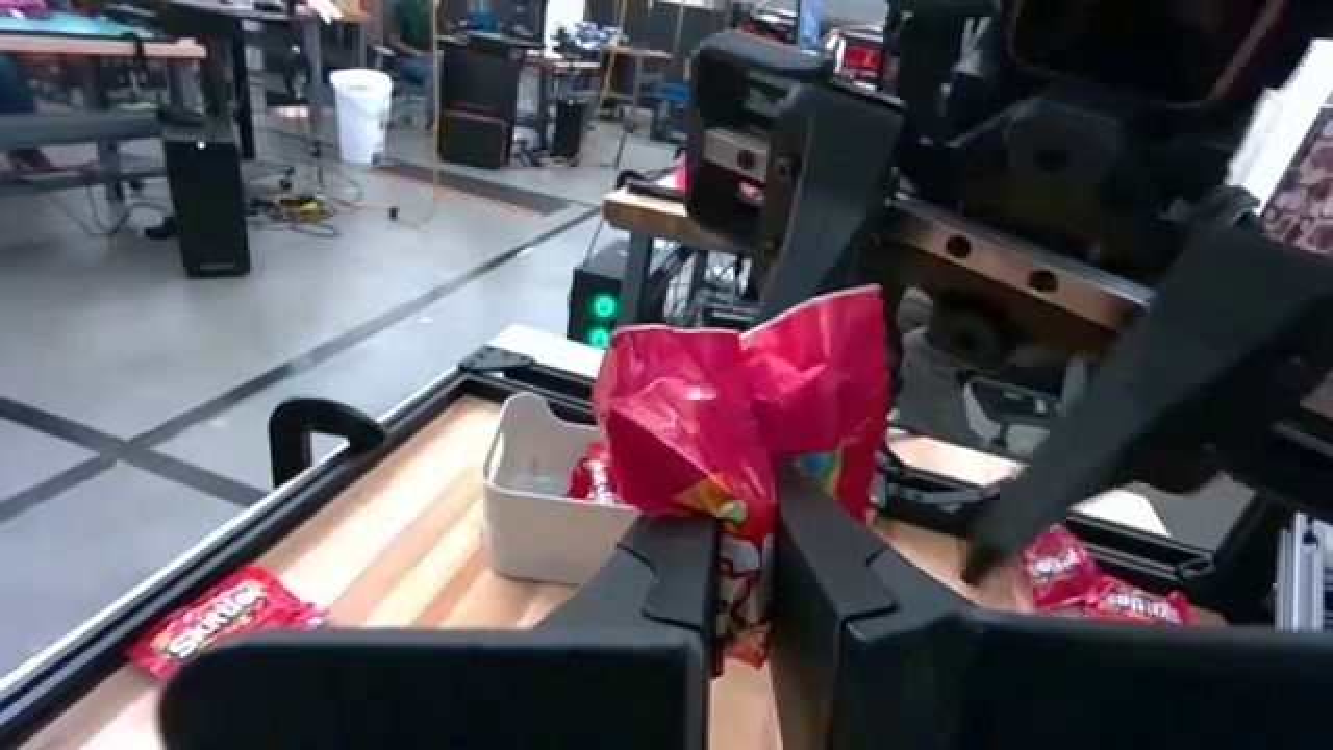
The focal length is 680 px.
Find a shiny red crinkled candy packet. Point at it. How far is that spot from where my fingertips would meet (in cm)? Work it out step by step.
Where the fingertips would meet: at (733, 498), depth ≈ 11.0 cm
Shiny red crinkled candy packet: at (1117, 603), depth ≈ 55.1 cm
Forward = object depth − fingertip depth = 55.1 − 11.0 = 44.1 cm
Right of the fingertips ≈ 35.8 cm
Down from the fingertips ≈ 16.4 cm
Distance = √(forward² + right² + down²) = √(44.1² + 35.8² + 16.4²) = 59.1 cm
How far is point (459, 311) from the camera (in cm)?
297.6
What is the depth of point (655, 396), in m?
0.09
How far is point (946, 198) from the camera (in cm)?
16.0
